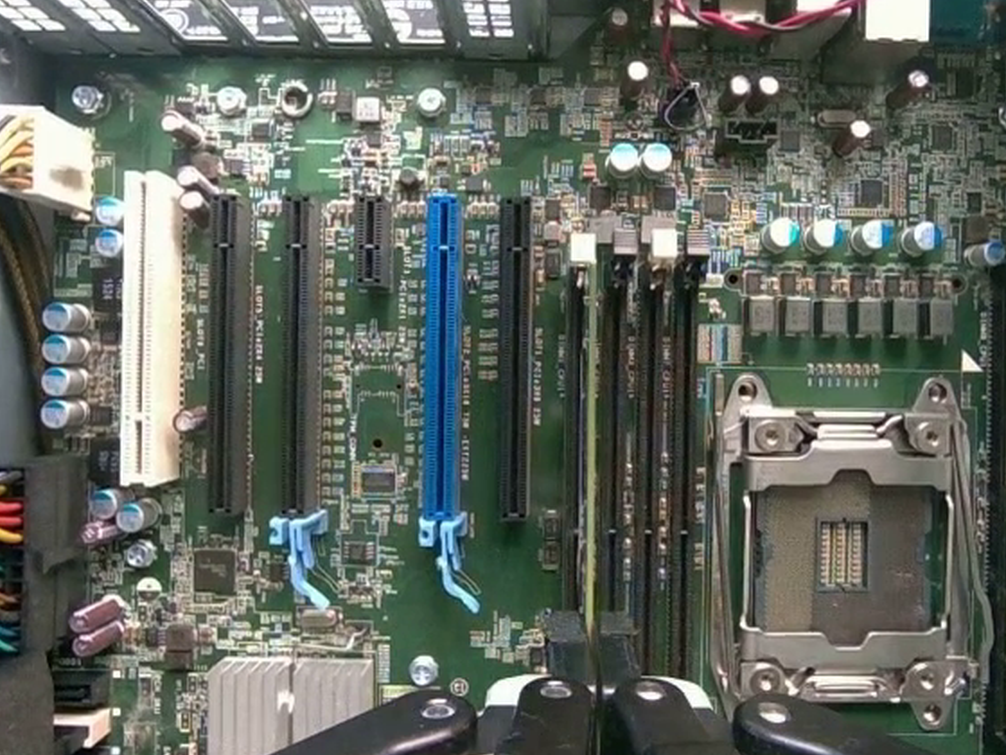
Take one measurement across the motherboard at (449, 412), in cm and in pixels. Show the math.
Actual span ≈ 27.2 cm
Opposite edges: (47, 423), (999, 398)
Span in pixels = sqrt((999 - 47)^2 + (423 - 398)^2) = 952 px
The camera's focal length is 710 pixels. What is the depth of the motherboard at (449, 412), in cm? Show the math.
Distance from the camera = focal length * actual span / span in pixels = 710 * 27.2 / 952 = 20.3 cm
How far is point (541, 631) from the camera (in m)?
0.206
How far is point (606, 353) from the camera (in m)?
0.205
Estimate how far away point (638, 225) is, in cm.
20.6
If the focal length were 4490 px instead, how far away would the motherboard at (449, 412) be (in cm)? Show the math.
Distance from the camera = focal length * actual span / span in pixels = 4490 * 27.2 / 952 = 128.3 cm
